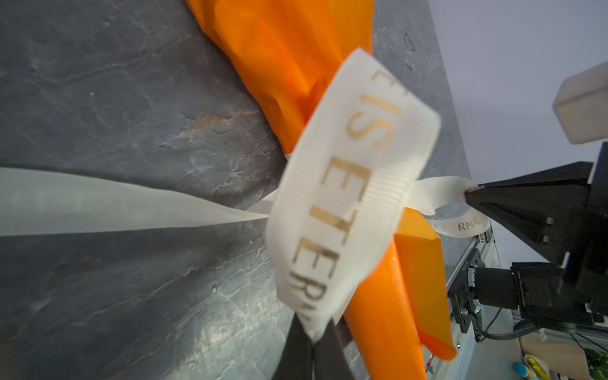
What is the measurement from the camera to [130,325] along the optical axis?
102 millimetres

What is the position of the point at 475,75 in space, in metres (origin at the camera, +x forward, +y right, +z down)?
(0.563, 0.442, -0.275)

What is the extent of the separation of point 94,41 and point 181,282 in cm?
12.7

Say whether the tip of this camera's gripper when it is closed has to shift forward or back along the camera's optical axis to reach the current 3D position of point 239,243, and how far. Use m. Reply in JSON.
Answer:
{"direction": "forward", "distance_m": 0.048}

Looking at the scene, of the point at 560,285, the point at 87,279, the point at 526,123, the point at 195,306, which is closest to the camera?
the point at 87,279

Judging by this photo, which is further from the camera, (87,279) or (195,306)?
(195,306)

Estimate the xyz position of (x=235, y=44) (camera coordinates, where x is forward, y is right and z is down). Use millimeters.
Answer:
(124, -42, -77)

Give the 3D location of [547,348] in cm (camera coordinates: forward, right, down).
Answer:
(56.4, 63.5, 39.9)

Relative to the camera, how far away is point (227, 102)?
6.01 inches

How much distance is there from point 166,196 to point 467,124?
2.368ft

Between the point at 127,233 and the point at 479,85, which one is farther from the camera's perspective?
the point at 479,85

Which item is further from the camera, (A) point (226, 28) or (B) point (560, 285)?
(B) point (560, 285)

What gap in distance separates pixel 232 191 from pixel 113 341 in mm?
88

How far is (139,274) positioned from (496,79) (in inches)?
30.25

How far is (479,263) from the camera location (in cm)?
46.5

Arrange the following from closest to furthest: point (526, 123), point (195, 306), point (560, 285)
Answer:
point (195, 306) < point (560, 285) < point (526, 123)

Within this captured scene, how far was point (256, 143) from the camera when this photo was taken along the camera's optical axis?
6.40 inches

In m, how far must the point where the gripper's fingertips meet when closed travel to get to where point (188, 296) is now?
0.070

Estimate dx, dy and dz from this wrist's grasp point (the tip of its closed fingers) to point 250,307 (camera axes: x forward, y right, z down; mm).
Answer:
(46, -36, 23)

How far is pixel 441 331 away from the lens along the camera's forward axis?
0.429 ft

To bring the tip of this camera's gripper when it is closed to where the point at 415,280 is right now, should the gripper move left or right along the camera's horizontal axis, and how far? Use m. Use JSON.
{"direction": "right", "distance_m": 0.071}

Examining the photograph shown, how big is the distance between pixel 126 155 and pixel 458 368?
47.2 cm

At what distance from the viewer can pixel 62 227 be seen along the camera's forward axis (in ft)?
0.306

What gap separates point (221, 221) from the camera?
13.7cm

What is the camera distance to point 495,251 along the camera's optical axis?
1.982 feet

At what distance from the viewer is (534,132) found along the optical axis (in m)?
0.520

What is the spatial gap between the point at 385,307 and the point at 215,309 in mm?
106
